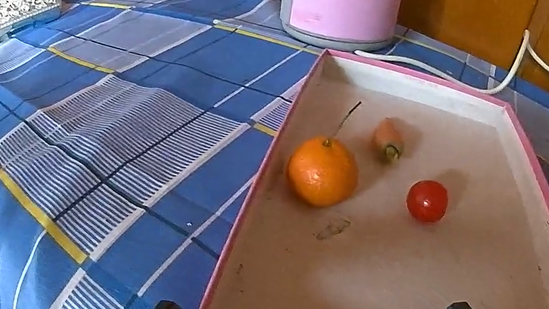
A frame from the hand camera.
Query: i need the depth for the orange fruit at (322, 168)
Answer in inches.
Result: 7.3
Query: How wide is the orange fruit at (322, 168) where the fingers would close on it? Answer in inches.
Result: 1.4
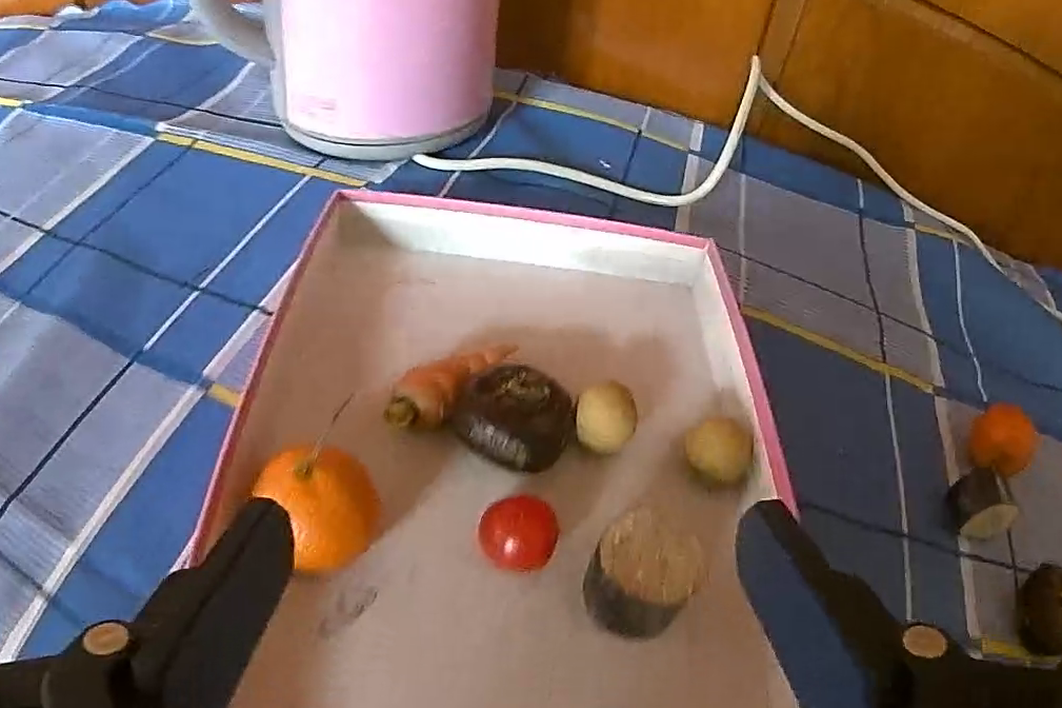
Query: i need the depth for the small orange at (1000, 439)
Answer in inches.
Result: 9.7
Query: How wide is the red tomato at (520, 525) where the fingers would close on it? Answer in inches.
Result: 1.0
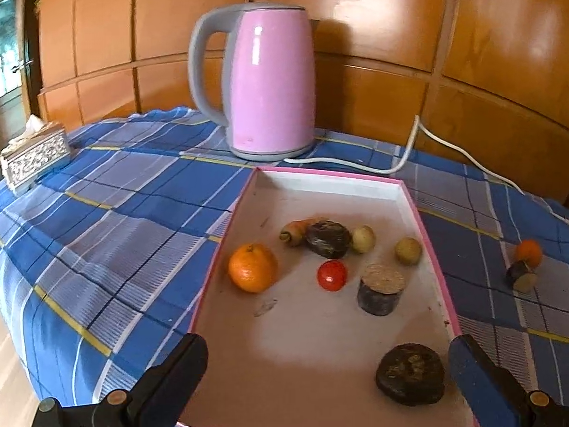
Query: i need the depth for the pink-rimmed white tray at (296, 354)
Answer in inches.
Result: 7.5
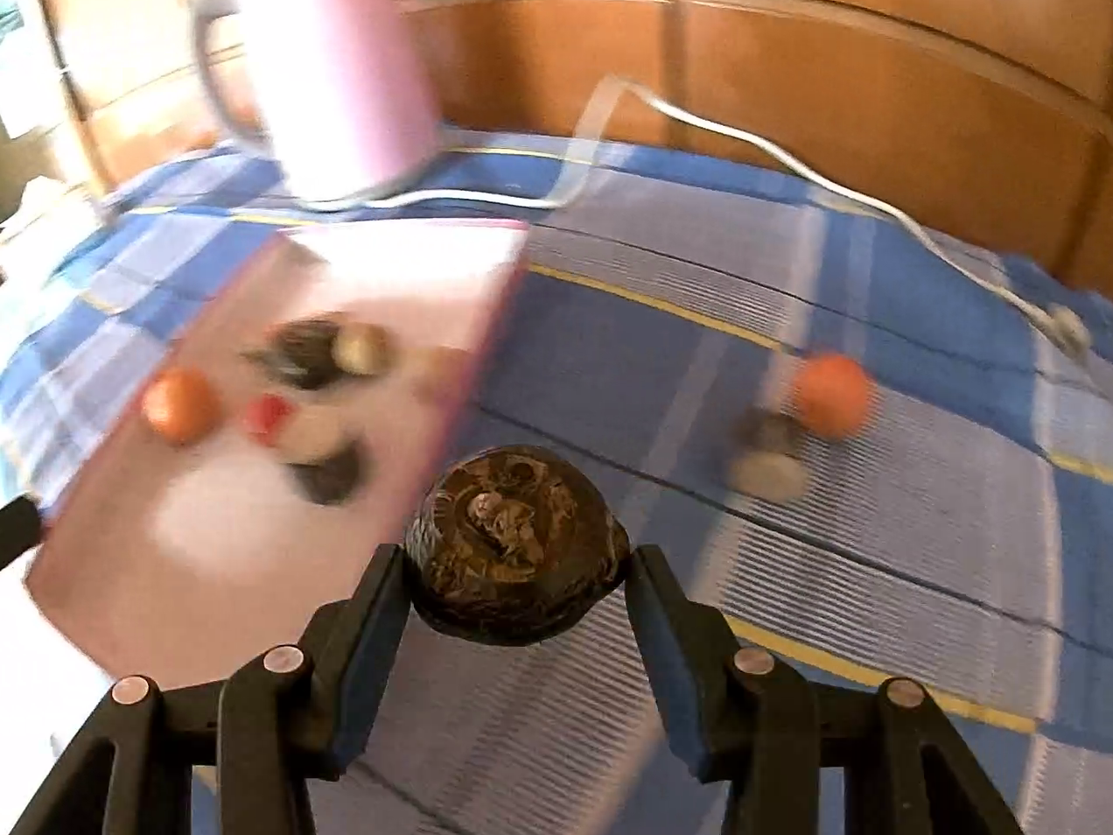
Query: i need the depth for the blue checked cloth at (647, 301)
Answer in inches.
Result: 11.1
